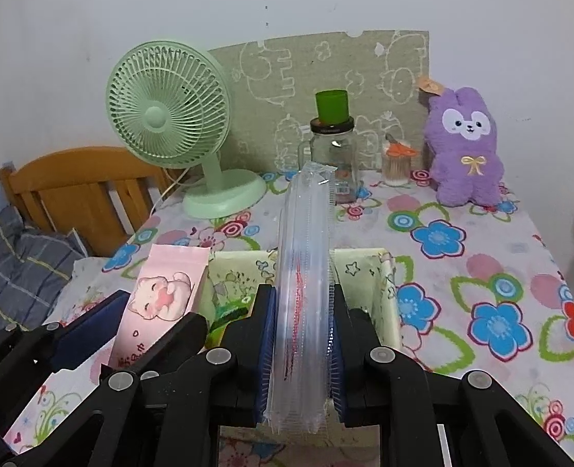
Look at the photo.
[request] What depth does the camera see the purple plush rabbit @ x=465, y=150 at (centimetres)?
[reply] I'd say 44.4 cm.
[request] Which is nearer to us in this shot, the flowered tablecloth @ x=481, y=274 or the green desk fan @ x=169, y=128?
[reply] That would be the flowered tablecloth.
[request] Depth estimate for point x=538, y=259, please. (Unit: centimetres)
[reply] Depth: 34.0 cm.
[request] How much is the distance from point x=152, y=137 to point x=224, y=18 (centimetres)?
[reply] Close to 29.3 cm.
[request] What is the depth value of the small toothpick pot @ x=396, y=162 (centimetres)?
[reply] About 52.9 cm.
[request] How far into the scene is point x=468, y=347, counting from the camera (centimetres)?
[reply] Maybe 27.2 cm.
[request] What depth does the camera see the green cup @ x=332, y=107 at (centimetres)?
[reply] Roughly 45.4 cm.
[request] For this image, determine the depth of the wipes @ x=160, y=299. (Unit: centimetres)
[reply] Approximately 14.3 cm.
